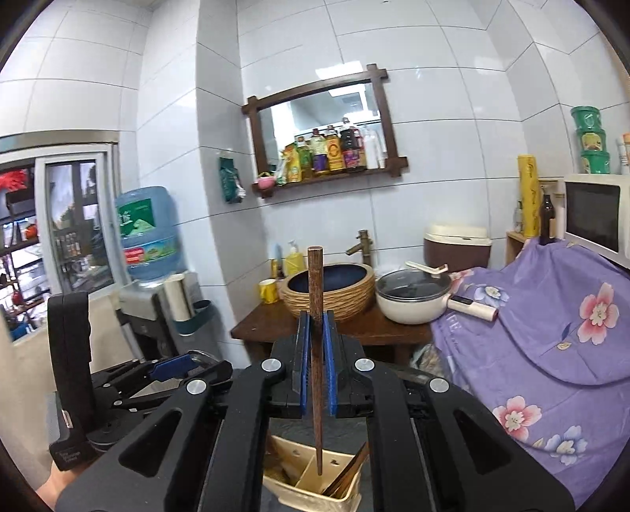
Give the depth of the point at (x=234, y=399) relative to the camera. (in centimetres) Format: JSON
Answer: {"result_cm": 6.1}
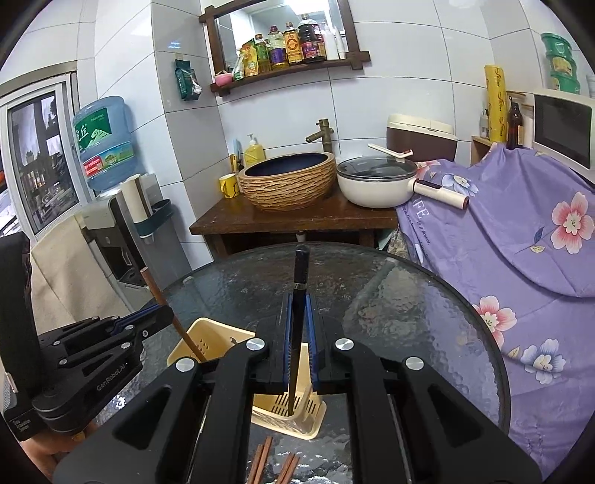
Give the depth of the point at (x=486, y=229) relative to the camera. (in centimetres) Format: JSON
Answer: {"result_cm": 47.1}
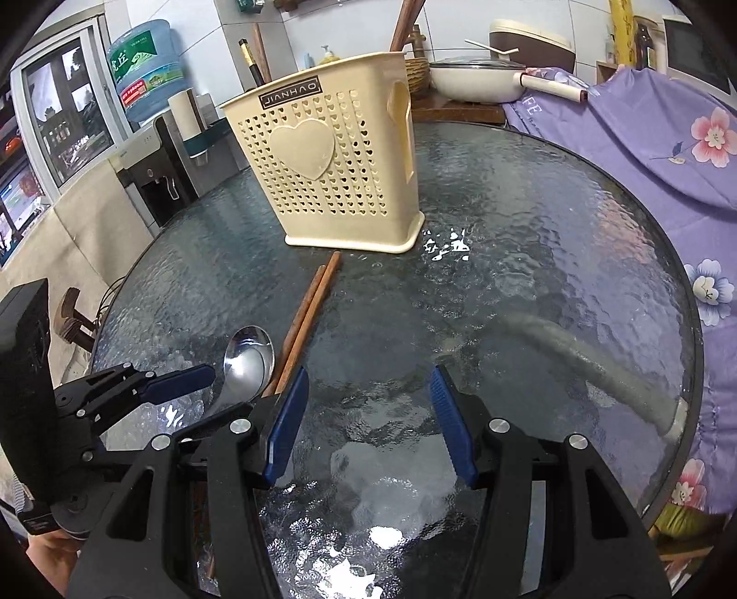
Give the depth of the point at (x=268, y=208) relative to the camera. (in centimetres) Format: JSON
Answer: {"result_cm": 36.2}
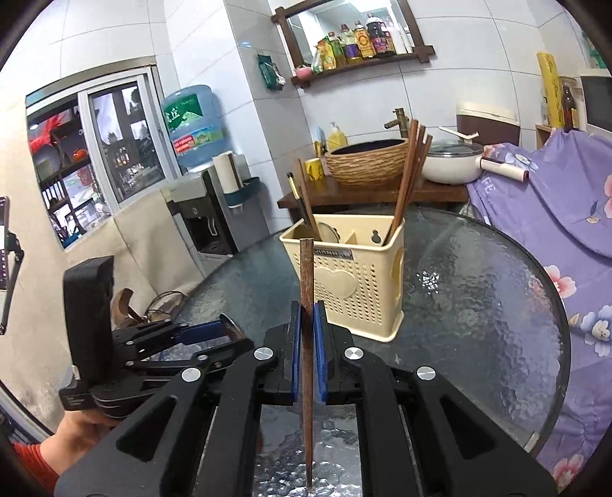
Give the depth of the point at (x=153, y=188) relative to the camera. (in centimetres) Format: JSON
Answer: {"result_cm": 103.8}
